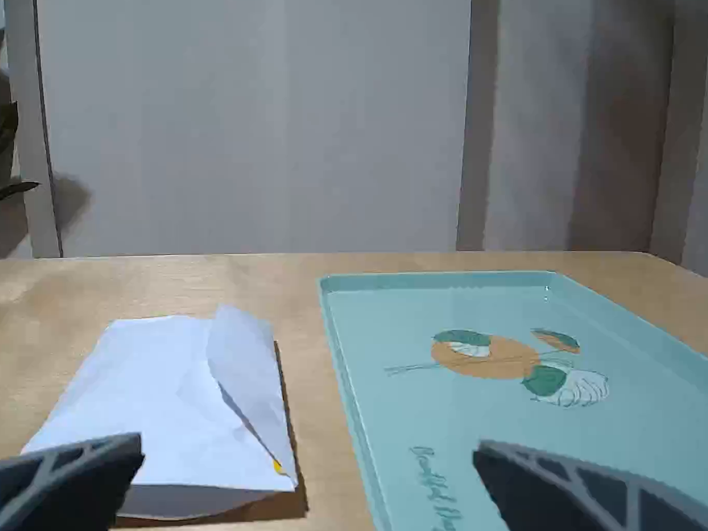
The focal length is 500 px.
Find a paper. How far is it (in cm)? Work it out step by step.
Pixel: (188, 383)
Edges: (34, 435), (282, 401)
Apparent size = sqrt((282 - 34)**2 + (435 - 401)**2) = 250 px
Real size ~ 11.9 cm
Distance = focal length * real size / apparent size = 500 * 11.9 / 250 = 23.8 cm
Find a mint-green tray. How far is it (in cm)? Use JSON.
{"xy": [551, 368], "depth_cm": 31.8}
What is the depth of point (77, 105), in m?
1.527
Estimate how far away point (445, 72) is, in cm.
137.4
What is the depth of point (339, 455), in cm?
24.4
